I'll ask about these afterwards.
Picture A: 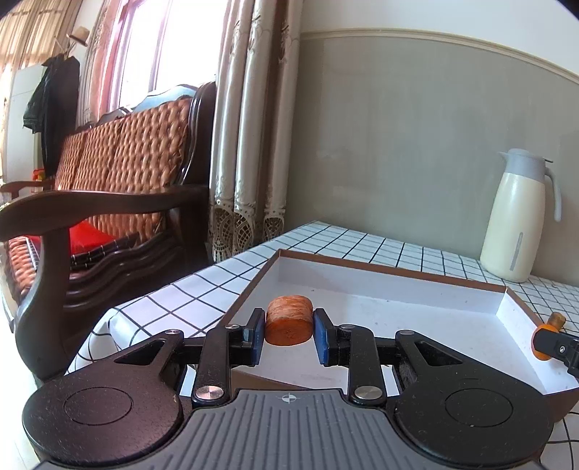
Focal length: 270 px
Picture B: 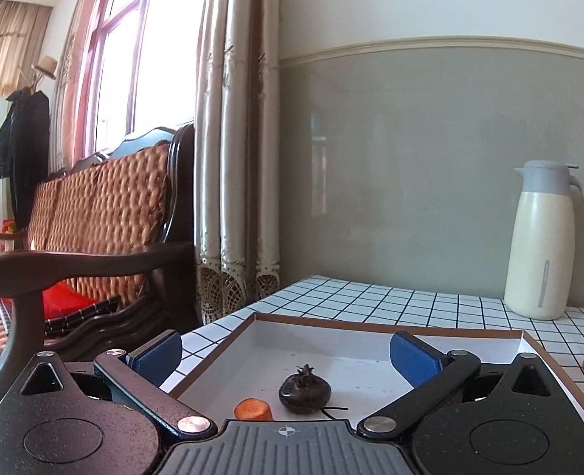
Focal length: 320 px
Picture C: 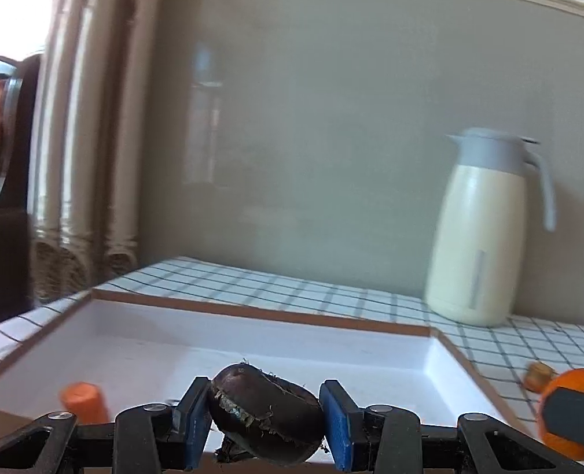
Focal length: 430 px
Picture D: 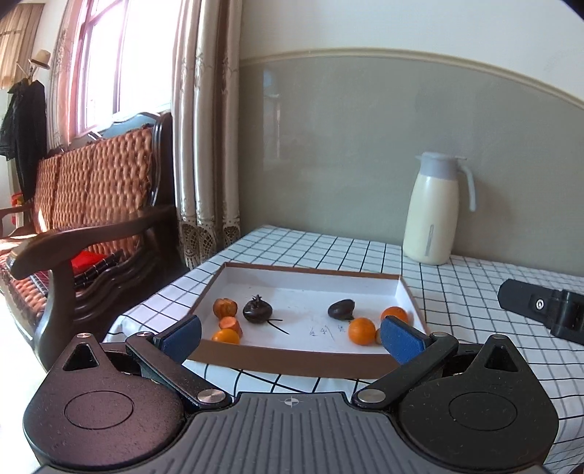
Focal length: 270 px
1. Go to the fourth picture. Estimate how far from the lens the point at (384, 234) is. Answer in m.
0.740 m
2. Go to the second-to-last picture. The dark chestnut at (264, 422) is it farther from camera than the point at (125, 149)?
no
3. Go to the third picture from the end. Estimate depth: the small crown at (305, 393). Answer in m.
0.236 m
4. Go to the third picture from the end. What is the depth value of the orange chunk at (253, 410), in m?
0.207 m
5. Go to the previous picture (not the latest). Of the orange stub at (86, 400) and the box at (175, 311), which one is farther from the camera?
the box
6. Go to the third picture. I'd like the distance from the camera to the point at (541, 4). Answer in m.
0.577 m
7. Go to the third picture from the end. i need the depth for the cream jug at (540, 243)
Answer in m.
0.397 m
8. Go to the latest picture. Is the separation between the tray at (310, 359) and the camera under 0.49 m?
yes
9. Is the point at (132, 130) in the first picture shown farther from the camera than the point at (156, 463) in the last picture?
yes
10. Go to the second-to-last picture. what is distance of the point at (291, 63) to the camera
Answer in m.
0.689 m
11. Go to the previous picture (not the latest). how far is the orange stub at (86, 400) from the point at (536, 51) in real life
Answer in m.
0.765 m
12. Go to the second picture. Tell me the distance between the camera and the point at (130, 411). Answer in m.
0.058 m
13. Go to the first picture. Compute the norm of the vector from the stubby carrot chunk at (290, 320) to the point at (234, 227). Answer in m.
0.558 m
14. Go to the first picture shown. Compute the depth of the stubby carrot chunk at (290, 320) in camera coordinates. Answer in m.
0.126 m
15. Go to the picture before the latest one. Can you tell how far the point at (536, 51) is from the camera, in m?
0.590 m
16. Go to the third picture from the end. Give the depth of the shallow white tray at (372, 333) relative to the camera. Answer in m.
0.324 m
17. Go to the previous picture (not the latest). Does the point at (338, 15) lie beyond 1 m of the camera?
no
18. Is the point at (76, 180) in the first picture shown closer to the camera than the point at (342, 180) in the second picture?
no
